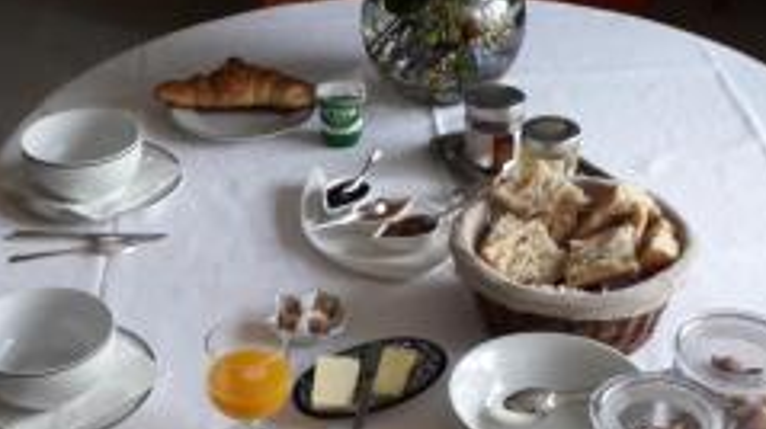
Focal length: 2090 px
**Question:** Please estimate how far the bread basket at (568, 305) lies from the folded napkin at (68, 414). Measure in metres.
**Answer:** Roughly 0.48 m.

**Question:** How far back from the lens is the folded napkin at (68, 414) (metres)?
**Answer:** The depth is 1.96 m.

